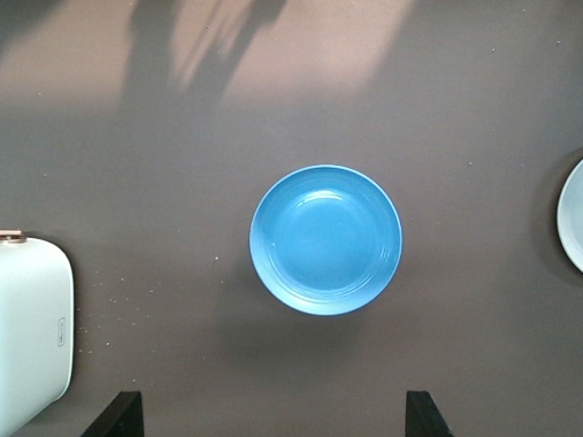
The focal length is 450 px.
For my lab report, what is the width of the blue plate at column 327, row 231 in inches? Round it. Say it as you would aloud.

Eight inches

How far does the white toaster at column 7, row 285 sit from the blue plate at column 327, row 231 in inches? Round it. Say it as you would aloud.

Fifteen inches

